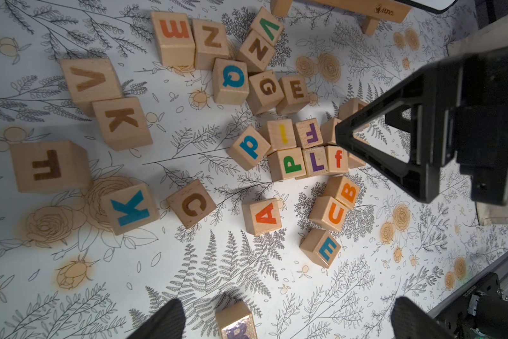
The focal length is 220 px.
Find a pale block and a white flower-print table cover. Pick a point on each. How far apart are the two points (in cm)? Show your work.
Pale block: at (192, 204), depth ≈ 18.2 cm
White flower-print table cover: at (72, 284), depth ≈ 16.7 cm
Gap in the image plane ≈ 10.4 cm
Depth gap = 18.2 - 16.7 = 1.5 cm
Straight-line distance = sqrt(gap in the image plane^2 + depth gap^2) = sqrt(10.4^2 + 1.5^2) = 10.5 cm
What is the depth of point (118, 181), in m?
0.185
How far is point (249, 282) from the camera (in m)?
0.228
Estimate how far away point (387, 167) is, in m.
0.149
